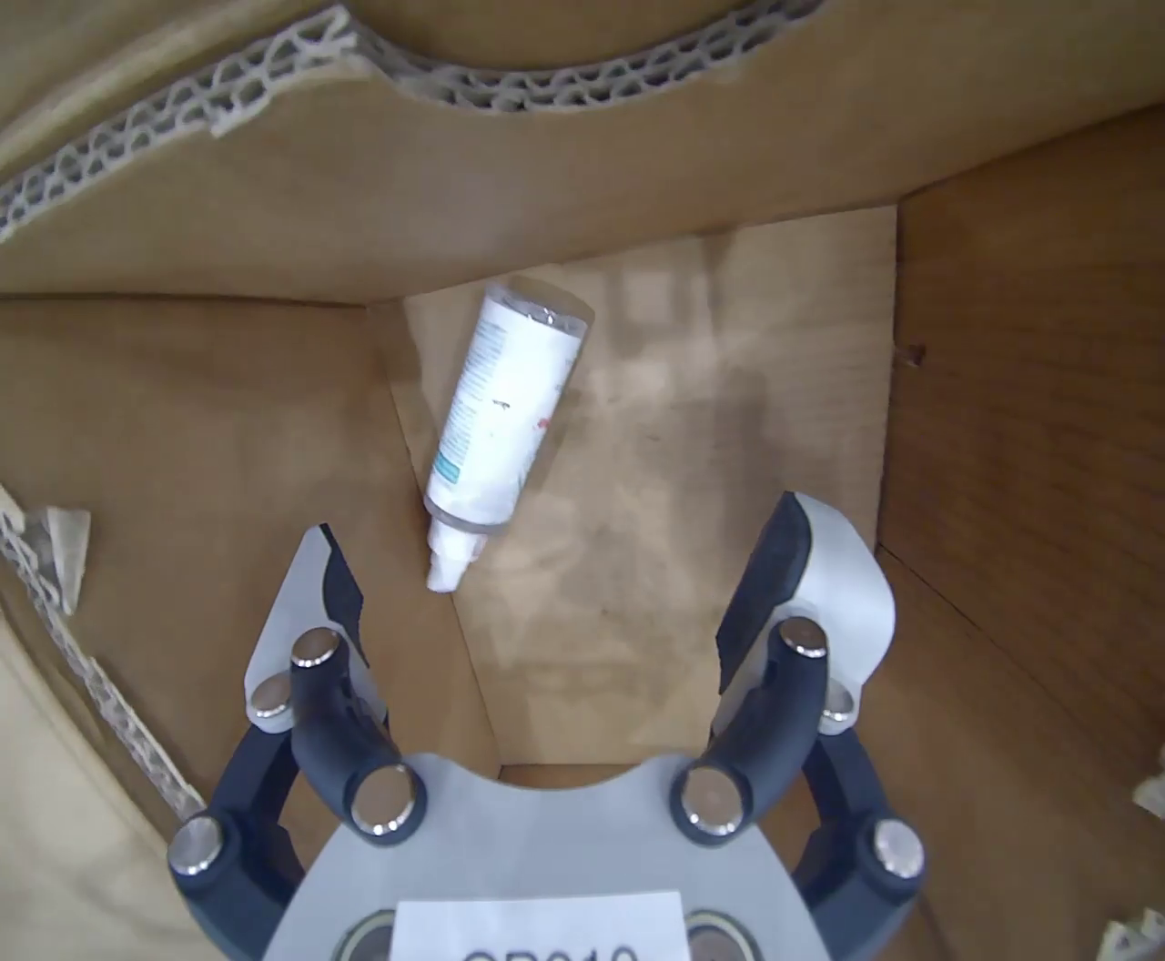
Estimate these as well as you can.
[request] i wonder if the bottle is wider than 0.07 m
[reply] Nope.
